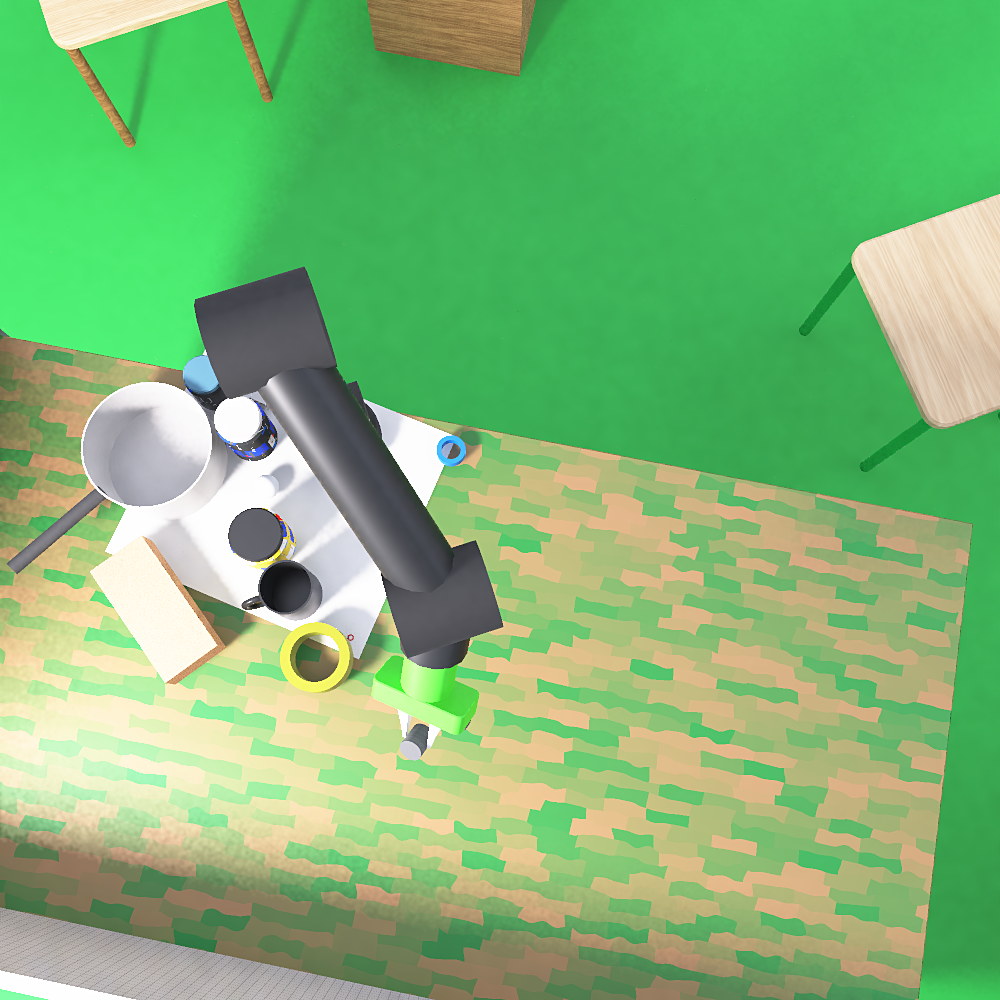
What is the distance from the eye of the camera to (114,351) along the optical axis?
2823mm

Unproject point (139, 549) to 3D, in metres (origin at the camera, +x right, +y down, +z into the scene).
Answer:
(-0.559, 0.077, 1.728)

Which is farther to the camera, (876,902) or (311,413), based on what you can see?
(876,902)

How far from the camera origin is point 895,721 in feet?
5.70

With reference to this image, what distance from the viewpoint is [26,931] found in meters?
1.57

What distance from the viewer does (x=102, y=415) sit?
173.8 cm

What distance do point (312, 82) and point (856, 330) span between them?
1574mm

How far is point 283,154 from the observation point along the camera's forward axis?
2935mm

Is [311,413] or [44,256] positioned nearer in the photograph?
[311,413]

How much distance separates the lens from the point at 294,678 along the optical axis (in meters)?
1.70

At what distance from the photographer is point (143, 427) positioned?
1.82 m

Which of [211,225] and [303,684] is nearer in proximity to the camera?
[303,684]

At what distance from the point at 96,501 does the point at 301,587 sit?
0.34m

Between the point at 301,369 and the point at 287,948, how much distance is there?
1.00 metres

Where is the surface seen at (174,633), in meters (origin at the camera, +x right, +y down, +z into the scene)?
(-0.497, 0.204, 1.702)

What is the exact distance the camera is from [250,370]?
3.477 feet

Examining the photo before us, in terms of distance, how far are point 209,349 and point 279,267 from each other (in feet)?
6.26
